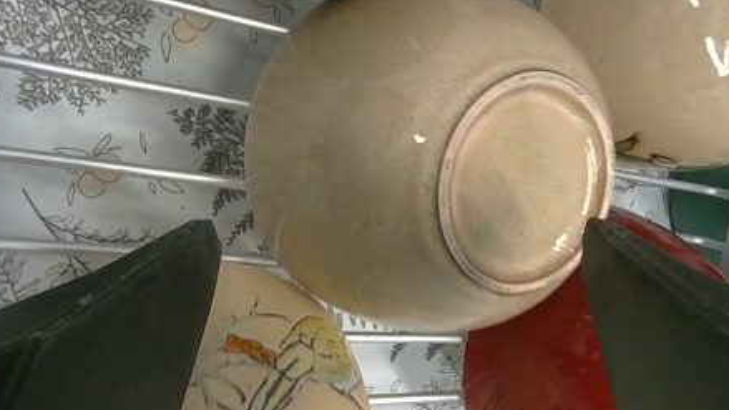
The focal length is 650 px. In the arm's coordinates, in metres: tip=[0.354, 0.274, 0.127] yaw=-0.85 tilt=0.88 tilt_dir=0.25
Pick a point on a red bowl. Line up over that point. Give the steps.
Red bowl: pixel (538, 399)
Where the gripper would land: (365, 218)
Gap right in the image ≈ 0.071 m
Gap up in the image ≈ -0.073 m
Image right, in the arm's axes = (cos(yaw), sin(yaw)) = (cos(-0.85), sin(-0.85)) = (0.660, -0.751)
Image up, in the arm's axes = (-sin(yaw), cos(yaw)) = (0.751, 0.660)
Move = gap right · image right + gap up · image up = 0.071 · (0.660, -0.751) + (-0.073) · (0.751, 0.660) = (-0.008, -0.102) m
Goal = tip + move = (0.354, 0.274) + (-0.008, -0.102) = (0.346, 0.172) m
Distance to move = √((-0.008)² + (-0.102)²) = 0.102 m
Lined up to begin with (within 0.02 m)? 0.102 ≥ 0.02, so no
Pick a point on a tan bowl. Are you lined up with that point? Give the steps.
Tan bowl: pixel (430, 155)
Where the gripper would land: (365, 218)
Gap right in the image ≈ 0.012 m
Gap up in the image ≈ 0.016 m
Image right, in the arm's axes = (cos(yaw), sin(yaw)) = (cos(-0.85), sin(-0.85)) = (0.660, -0.751)
Image up, in the arm's axes = (-sin(yaw), cos(yaw)) = (0.751, 0.660)
Move = gap right · image right + gap up · image up = 0.012 · (0.660, -0.751) + 0.016 · (0.751, 0.660) = (0.020, 0.002) m
Goal = tip + move = (0.354, 0.274) + (0.020, 0.002) = (0.374, 0.276) m
Distance to move = √(0.020² + 0.002²) = 0.02010 m
Lined up (within 0.02 m)? 0.02010 ≥ 0.02, so no
